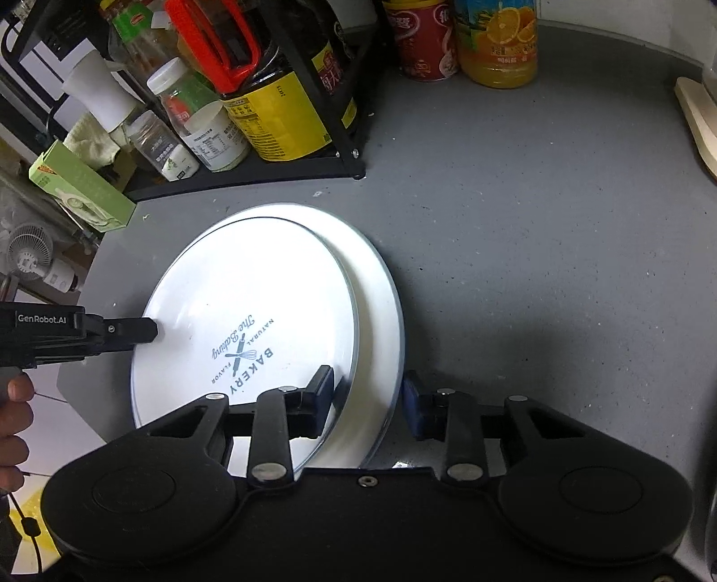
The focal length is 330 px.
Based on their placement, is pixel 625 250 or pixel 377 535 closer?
pixel 377 535

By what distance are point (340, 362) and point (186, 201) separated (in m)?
0.300

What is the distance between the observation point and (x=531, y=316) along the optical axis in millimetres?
183

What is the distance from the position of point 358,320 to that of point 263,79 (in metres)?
0.176

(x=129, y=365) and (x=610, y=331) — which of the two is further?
(x=129, y=365)

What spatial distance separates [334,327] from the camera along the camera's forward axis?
16.1 centimetres

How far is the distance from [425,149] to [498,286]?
134 millimetres

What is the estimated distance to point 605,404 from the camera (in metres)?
0.149

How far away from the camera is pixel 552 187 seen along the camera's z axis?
0.689 ft

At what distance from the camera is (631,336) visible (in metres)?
0.157

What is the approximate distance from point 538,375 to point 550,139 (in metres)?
0.192

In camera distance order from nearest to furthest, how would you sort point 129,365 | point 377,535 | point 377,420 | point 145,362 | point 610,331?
1. point 377,535
2. point 377,420
3. point 610,331
4. point 145,362
5. point 129,365

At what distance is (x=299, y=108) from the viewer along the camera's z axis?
21.2 cm

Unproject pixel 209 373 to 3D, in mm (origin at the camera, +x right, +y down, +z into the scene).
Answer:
(-98, 48, 185)

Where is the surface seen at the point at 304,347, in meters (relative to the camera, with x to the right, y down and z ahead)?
(-0.034, 0.027, 0.172)

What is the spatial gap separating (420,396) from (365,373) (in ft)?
0.153

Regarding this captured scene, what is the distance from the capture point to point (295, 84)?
0.642 feet

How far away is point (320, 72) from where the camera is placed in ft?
0.661

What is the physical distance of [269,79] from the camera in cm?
18.6

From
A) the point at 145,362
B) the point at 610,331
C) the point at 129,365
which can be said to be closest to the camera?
the point at 610,331

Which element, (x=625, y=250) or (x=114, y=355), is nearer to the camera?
(x=625, y=250)

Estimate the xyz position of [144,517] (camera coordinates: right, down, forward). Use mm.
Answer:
(-36, 36, 36)

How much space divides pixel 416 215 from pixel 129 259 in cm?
34.0
